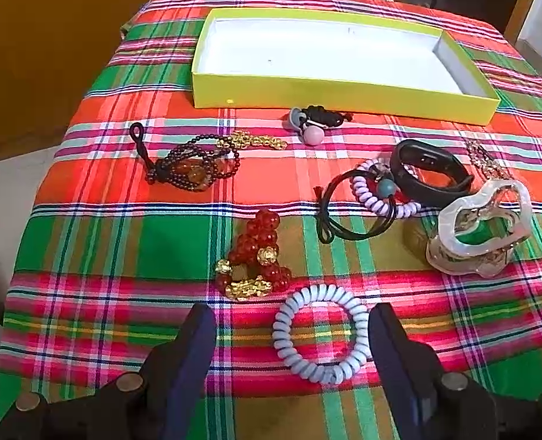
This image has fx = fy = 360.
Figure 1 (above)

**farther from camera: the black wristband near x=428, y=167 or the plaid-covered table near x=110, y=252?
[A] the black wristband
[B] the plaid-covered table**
A

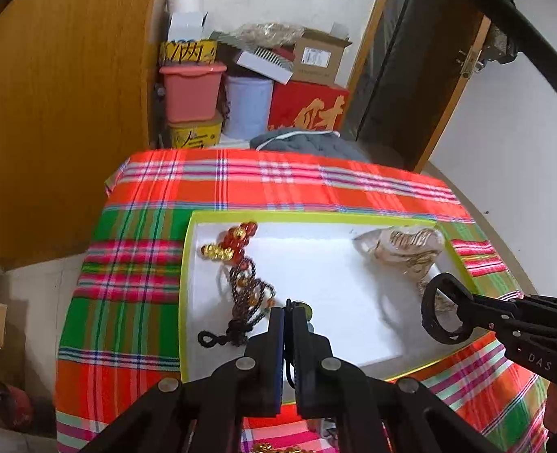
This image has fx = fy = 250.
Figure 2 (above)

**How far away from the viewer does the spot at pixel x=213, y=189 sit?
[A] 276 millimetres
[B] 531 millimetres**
A

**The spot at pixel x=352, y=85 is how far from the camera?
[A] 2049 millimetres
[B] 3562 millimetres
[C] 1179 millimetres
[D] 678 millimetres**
C

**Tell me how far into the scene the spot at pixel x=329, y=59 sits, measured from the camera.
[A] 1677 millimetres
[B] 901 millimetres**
B

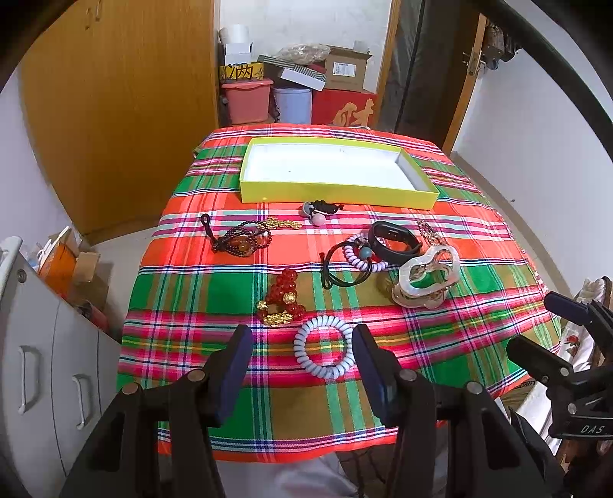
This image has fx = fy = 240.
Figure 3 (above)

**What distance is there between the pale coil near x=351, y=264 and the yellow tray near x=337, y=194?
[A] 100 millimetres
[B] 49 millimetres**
A

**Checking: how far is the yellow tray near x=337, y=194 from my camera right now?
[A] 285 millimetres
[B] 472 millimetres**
A

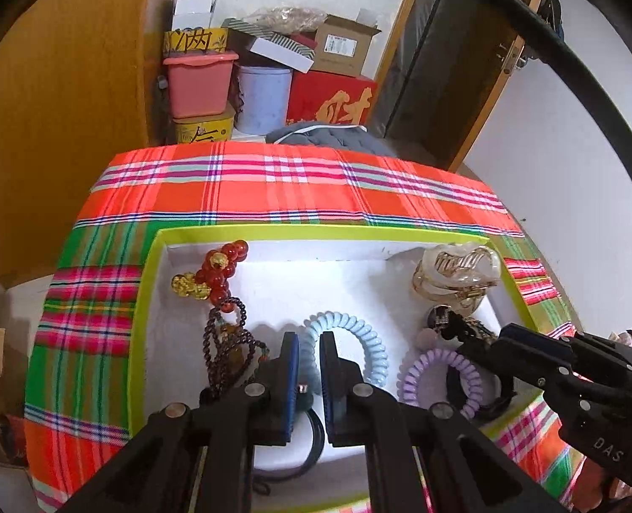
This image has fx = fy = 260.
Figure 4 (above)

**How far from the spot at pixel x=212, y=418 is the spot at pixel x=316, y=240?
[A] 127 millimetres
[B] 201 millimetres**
A

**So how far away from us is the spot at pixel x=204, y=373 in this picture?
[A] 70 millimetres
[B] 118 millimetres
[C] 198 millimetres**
B

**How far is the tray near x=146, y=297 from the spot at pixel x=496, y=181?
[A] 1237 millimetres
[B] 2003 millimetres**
B

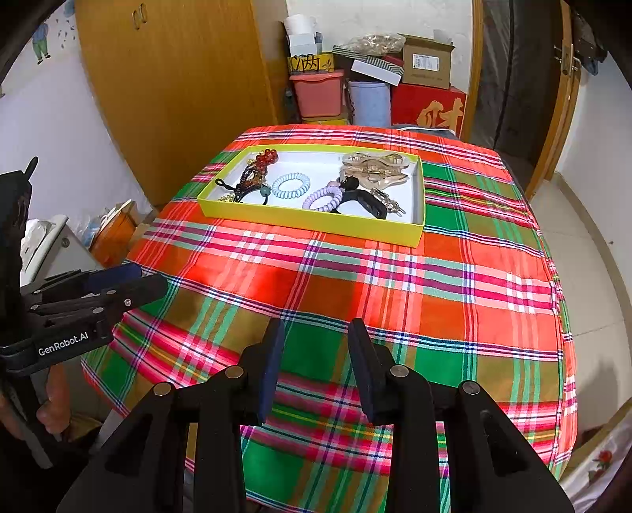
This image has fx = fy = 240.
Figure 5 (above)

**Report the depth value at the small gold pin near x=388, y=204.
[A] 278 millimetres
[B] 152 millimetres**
A

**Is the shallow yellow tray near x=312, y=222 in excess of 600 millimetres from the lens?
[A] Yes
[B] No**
B

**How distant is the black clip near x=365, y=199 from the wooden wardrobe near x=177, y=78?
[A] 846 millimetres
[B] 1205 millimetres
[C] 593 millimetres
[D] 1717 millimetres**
A

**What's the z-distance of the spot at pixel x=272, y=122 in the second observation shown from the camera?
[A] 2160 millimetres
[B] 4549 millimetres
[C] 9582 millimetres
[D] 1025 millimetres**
D

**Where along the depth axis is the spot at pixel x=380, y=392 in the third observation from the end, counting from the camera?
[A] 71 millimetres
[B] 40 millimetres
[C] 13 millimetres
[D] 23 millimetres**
A

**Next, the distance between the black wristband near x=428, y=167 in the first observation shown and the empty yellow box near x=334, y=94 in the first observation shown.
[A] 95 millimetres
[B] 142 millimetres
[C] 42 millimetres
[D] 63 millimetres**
A

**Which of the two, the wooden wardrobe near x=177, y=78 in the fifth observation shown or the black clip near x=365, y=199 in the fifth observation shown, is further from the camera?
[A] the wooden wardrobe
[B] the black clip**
A

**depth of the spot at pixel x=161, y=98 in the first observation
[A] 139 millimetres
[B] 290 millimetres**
B

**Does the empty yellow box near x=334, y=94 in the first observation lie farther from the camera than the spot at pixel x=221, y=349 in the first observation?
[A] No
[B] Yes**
B

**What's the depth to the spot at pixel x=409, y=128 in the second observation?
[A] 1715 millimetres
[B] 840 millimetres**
A

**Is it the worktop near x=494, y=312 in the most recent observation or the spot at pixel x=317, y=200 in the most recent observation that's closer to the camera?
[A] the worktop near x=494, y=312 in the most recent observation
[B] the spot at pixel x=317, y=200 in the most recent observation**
A

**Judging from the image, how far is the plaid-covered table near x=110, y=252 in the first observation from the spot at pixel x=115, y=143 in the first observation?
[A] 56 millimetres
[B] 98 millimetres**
B

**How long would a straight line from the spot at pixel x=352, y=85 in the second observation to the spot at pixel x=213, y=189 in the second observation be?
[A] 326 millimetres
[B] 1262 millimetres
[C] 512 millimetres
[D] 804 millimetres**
B

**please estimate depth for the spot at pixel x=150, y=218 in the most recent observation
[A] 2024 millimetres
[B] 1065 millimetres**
B

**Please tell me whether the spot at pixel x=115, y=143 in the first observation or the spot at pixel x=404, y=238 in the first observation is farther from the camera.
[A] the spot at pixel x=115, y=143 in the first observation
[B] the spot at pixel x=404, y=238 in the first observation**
A

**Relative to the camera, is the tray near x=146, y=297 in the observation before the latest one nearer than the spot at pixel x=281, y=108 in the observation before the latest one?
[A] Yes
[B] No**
A

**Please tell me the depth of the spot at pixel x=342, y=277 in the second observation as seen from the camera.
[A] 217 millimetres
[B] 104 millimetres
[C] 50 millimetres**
A

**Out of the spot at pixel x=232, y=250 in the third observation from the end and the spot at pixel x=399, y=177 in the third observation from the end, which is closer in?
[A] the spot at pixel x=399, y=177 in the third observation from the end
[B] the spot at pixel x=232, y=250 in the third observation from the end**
B

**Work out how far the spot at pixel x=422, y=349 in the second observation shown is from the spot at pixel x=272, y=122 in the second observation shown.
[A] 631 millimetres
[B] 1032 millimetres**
B

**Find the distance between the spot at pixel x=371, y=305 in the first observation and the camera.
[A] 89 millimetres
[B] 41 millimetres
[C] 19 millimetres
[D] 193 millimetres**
D

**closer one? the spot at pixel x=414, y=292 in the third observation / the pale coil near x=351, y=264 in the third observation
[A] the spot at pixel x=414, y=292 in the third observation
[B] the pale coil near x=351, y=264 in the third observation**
A

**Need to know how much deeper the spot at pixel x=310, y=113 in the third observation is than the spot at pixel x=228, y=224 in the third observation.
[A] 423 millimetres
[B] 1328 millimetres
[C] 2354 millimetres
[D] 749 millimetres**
D

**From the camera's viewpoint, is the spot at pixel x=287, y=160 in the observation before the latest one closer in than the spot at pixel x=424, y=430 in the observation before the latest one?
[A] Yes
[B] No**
B

